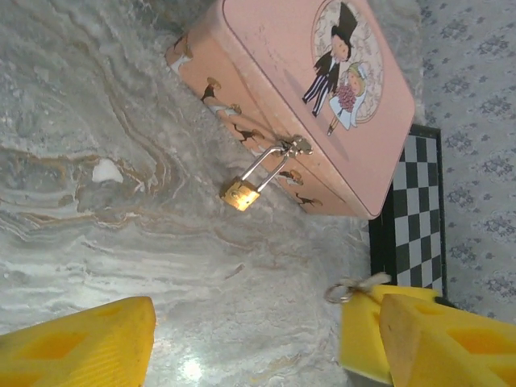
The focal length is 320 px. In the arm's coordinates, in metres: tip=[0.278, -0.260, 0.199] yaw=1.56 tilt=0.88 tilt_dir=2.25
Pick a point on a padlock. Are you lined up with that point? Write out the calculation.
Padlock: at (240, 193)
Where the gripper would land if it went straight down: (96, 255)
Offset right in the image ≈ 0.114 m
Offset up in the image ≈ 0.049 m
Image right, in the arm's axes = (cos(yaw), sin(yaw)) = (cos(1.56), sin(1.56)) = (0.011, 1.000)
Image up, in the arm's axes = (-sin(yaw), cos(yaw)) = (-1.000, 0.011)
Move = offset right × image right + offset up × image up = 0.114 × (0.011, 1.000) + 0.049 × (-1.000, 0.011) = (-0.048, 0.115) m
Target = tip + move = (0.278, -0.260) + (-0.048, 0.115) = (0.230, -0.145) m
Length of the move = √((-0.048)² + 0.115²) = 0.125 m
Lined up (within 0.02 m)? 0.125 ≥ 0.02, so no
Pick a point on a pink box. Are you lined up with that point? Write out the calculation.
Pink box: at (284, 68)
Where the gripper would land if it went straight down: (96, 255)
Offset right in the image ≈ 0.105 m
Offset up in the image ≈ 0.139 m
Image right, in the arm's axes = (cos(yaw), sin(yaw)) = (cos(1.56), sin(1.56)) = (0.011, 1.000)
Image up, in the arm's axes = (-sin(yaw), cos(yaw)) = (-1.000, 0.011)
Move = offset right × image right + offset up × image up = 0.105 × (0.011, 1.000) + 0.139 × (-1.000, 0.011) = (-0.138, 0.107) m
Target = tip + move = (0.278, -0.260) + (-0.138, 0.107) = (0.140, -0.153) m
Length of the move = √((-0.138)² + 0.107²) = 0.175 m
Lined up (within 0.02 m)? 0.175 ≥ 0.02, so no
